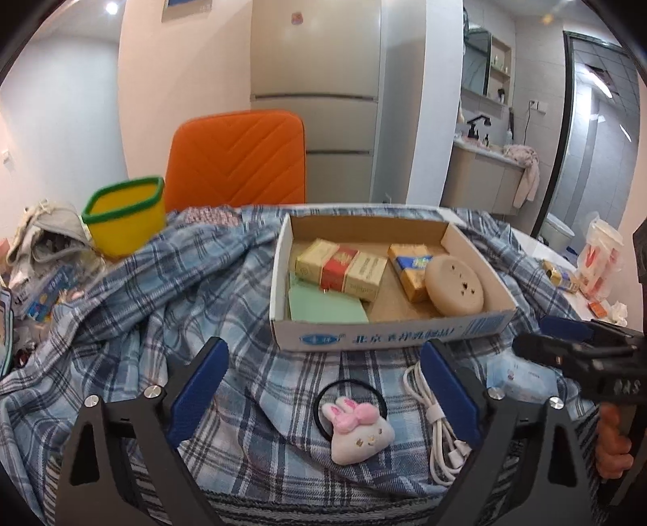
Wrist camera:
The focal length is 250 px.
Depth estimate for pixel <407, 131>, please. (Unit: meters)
1.10
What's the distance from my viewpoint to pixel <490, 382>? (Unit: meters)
0.16
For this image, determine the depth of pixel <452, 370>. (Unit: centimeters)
8
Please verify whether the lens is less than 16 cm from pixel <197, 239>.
No
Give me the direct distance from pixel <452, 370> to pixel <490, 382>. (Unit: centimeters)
14
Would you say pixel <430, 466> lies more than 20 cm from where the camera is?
No
